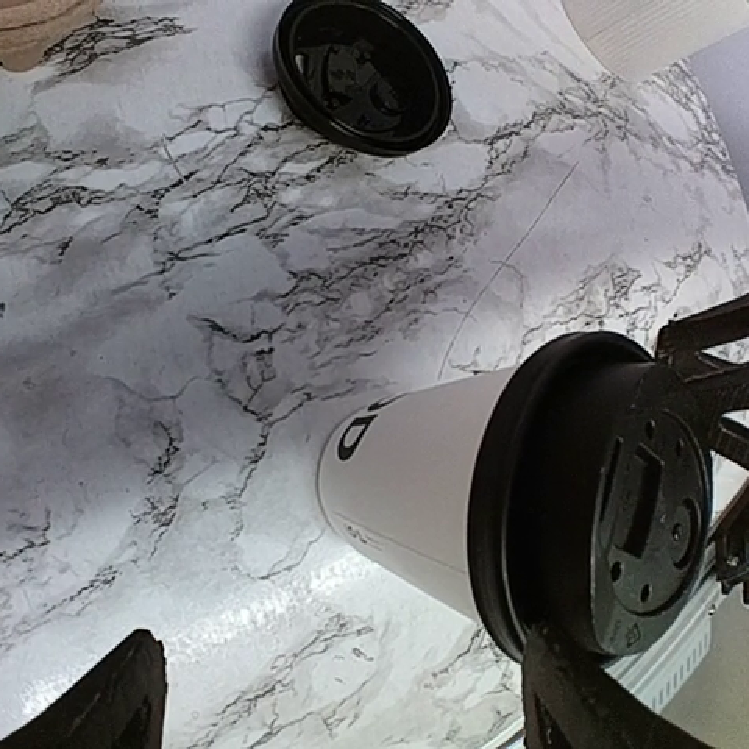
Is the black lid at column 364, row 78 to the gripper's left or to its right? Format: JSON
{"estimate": "right"}
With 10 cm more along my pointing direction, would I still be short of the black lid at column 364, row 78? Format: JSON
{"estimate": true}
